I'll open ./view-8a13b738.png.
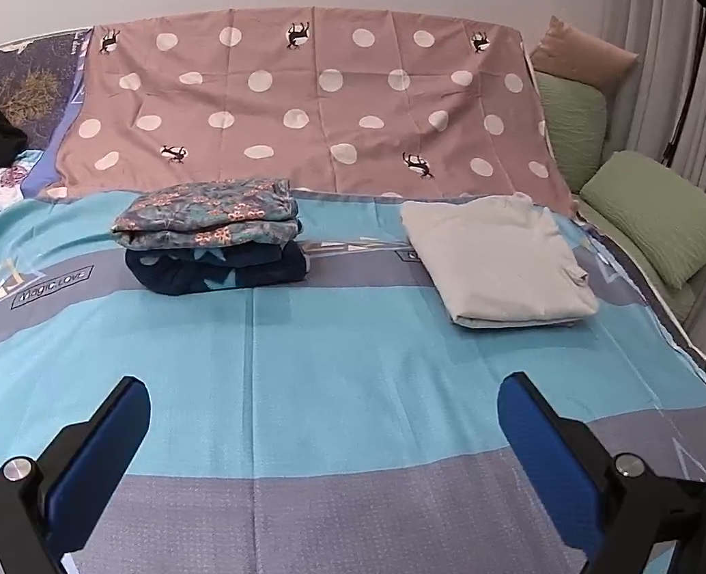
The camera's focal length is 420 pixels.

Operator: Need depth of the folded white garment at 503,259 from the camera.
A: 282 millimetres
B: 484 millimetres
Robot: B
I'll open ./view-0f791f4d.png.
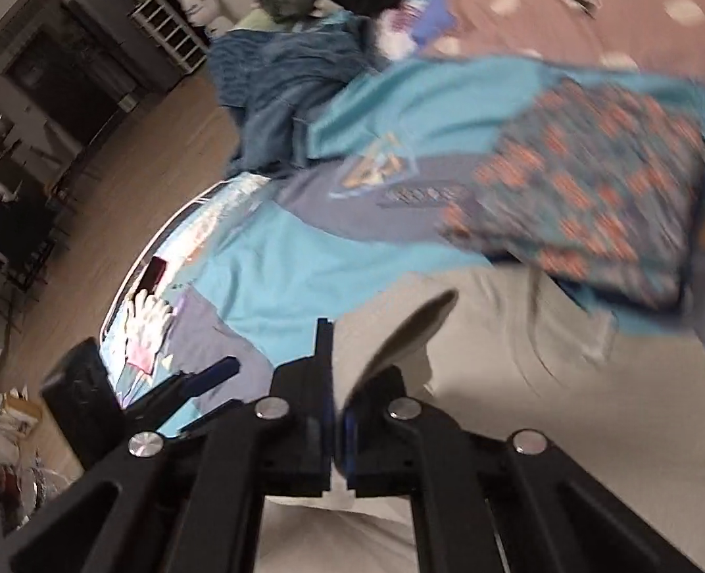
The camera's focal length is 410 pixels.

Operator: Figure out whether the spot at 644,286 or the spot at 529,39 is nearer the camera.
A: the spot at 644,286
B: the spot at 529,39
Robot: A
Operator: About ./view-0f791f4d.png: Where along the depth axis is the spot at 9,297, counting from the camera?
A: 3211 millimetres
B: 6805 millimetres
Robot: A
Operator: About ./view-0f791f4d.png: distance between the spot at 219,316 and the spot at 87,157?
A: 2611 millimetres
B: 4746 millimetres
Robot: B
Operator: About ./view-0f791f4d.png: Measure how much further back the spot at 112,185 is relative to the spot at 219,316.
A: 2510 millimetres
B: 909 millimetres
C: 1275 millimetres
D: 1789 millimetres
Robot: A
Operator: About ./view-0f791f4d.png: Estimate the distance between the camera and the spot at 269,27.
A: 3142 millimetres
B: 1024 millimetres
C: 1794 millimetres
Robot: B
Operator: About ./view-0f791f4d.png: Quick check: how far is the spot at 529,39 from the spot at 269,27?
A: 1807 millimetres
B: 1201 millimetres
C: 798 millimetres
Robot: C
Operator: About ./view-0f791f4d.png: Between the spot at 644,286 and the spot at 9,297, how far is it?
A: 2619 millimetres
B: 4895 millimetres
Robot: B
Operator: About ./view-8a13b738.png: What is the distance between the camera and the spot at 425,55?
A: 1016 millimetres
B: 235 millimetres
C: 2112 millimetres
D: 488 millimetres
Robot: A
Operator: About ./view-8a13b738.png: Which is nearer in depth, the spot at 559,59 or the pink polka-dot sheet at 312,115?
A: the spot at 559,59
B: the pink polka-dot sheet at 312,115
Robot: B
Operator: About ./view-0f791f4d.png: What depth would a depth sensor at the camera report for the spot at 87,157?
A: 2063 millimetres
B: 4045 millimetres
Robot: B
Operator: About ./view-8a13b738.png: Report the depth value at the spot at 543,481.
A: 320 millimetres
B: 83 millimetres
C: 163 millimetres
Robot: B
